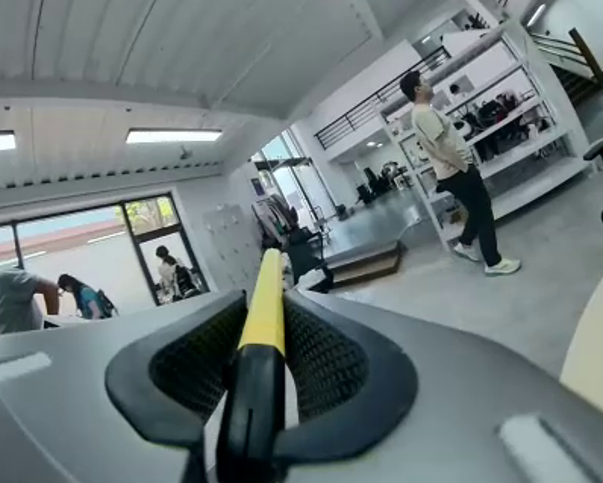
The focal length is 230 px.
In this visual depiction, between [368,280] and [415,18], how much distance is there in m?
3.581

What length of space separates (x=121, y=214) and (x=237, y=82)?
2.809 metres

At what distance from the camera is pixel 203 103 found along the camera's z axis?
2076 mm

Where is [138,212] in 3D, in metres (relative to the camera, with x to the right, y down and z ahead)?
(-2.702, -0.361, 3.216)

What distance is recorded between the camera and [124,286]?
9.593ft

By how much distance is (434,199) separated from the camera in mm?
2474

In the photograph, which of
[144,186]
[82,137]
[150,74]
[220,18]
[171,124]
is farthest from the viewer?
[144,186]

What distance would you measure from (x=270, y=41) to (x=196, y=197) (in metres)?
3.067

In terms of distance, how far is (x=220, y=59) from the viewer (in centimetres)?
166.4

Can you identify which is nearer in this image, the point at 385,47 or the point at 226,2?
the point at 226,2

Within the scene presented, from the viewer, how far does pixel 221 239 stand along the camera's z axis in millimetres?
3694

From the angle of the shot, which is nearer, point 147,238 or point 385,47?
point 385,47

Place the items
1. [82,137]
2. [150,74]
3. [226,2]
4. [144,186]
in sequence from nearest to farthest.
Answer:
[226,2] → [150,74] → [82,137] → [144,186]

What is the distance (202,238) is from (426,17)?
4.688 metres

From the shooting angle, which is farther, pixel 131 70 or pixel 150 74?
pixel 150 74

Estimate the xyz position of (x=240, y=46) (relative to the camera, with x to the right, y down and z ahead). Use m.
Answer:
(-0.543, -1.853, 1.603)

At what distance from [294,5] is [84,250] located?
4.122 meters

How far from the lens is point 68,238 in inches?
91.39

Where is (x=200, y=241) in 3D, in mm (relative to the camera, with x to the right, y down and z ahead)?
(-1659, 51, 3597)

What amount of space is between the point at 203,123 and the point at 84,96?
1776mm

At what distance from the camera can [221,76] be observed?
191.9cm

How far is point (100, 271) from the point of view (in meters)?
2.666

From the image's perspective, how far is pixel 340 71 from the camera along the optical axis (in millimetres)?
2783
